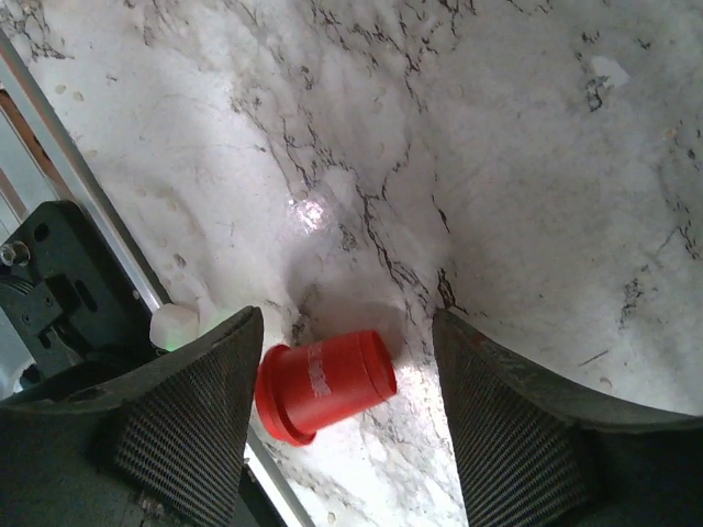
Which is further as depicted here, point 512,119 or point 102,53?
point 102,53

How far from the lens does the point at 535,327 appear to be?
14.0cm

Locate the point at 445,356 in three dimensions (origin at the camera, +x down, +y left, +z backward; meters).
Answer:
(0.028, -0.029, -0.132)

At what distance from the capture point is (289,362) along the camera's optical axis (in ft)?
0.47

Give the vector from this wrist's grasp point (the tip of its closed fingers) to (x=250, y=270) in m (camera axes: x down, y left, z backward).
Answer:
(-0.016, 0.033, -0.020)

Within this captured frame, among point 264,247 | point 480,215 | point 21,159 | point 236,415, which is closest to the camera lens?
point 236,415

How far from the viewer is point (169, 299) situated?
0.19 metres

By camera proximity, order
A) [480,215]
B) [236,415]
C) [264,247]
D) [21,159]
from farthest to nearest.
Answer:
[21,159] > [264,247] > [480,215] > [236,415]

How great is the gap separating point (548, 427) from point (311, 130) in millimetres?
120

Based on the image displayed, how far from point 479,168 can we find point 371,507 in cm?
14.0

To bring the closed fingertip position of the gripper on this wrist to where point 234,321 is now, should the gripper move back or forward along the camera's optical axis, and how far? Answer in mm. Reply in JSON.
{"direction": "back", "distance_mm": 25}

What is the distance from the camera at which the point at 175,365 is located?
3.59 inches

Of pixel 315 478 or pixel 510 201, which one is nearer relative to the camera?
pixel 510 201

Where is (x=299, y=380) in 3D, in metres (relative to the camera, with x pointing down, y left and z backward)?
(0.037, 0.017, -0.138)

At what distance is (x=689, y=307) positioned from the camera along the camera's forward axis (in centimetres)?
12.5

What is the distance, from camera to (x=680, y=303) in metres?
0.13

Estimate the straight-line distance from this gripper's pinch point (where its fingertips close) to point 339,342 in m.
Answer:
0.01

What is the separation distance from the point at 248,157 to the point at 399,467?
13.2cm

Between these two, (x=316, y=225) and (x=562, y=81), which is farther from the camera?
(x=316, y=225)

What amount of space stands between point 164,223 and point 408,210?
103 millimetres

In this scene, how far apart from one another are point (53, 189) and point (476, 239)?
0.19 m

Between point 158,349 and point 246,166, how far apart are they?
0.09 metres

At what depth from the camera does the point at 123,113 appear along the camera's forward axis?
0.17 metres

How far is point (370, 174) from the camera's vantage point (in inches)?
5.78

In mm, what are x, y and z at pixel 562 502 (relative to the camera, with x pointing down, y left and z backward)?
(36, -32, -65)

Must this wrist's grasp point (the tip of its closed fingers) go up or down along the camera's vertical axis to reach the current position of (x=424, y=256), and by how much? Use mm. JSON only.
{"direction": "up", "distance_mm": 21}

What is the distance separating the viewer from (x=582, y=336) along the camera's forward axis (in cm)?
13.6
